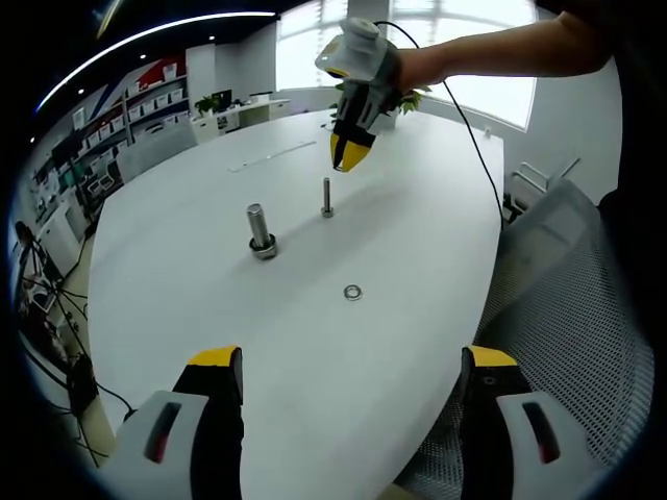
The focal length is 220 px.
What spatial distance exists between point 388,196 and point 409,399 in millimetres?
334

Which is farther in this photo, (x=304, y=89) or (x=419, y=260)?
(x=304, y=89)

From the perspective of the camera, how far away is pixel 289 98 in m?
2.961

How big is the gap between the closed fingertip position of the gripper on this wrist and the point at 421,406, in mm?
98

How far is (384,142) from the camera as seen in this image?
0.684 m

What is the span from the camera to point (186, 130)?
28.19 inches

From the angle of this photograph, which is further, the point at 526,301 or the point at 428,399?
the point at 526,301

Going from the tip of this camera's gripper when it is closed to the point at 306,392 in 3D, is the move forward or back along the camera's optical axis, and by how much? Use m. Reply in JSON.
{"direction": "forward", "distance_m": 0.040}

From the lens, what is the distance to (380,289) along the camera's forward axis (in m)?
0.239

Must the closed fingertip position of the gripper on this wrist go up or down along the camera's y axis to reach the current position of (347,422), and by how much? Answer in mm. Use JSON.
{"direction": "down", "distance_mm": 74}

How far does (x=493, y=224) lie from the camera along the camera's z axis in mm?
352

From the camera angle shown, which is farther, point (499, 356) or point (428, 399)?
point (428, 399)

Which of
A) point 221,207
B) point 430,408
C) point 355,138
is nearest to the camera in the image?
point 430,408

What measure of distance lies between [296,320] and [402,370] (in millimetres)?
112

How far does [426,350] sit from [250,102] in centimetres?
368.3

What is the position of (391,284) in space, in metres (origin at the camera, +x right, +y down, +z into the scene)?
(0.053, 0.034, 0.243)

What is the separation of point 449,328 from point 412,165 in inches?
18.05

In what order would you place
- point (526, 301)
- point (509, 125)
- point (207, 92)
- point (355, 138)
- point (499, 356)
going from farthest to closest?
1. point (207, 92)
2. point (509, 125)
3. point (355, 138)
4. point (526, 301)
5. point (499, 356)

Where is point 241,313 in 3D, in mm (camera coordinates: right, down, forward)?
(-108, 61, 208)

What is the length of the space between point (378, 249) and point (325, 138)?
0.581 m

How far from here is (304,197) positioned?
0.378 m

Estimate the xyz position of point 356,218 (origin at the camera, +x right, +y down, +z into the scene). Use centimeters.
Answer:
(1.9, -5.6, 33.5)

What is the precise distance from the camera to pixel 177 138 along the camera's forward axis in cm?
69.4

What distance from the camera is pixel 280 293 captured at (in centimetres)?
22.9

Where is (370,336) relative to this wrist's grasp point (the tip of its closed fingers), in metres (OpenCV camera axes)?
(0.021, 0.018, 0.081)

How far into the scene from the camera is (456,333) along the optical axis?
0.197 meters

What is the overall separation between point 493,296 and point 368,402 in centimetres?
21.5
